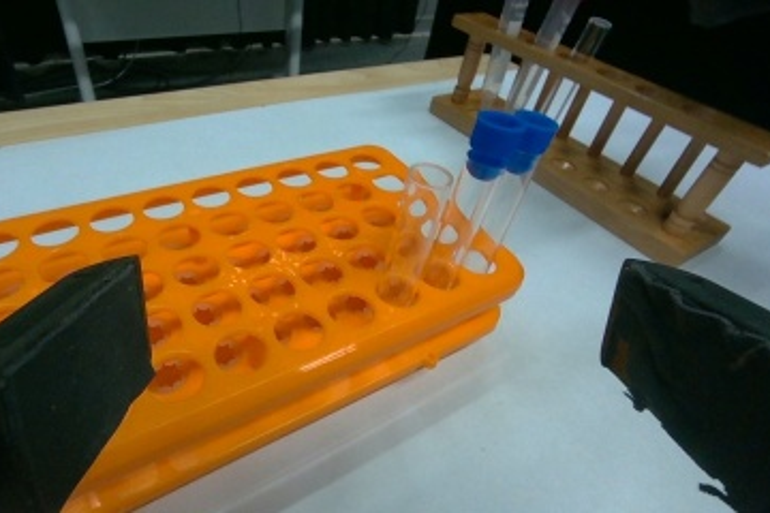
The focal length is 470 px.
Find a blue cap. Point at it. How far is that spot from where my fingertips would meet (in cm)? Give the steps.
Where the fingertips would meet: pixel (371, 288), depth ~ 11.4 cm
Blue cap: pixel (540, 127), depth ~ 16.2 cm
Forward = object depth - fingertip depth = 16.2 - 11.4 = 4.8 cm
Right of the fingertips ~ 6.3 cm
Down from the fingertips ~ -5.3 cm
Distance = sqrt(forward**2 + right**2 + down**2) = sqrt(4.8**2 + 6.3**2 + (-5.3)**2) = 9.5 cm
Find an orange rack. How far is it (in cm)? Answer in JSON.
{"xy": [279, 338], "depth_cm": 17.2}
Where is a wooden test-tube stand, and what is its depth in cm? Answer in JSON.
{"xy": [664, 223], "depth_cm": 30.9}
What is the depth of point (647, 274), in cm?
7.6
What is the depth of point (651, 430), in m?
0.21
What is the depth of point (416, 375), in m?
0.22
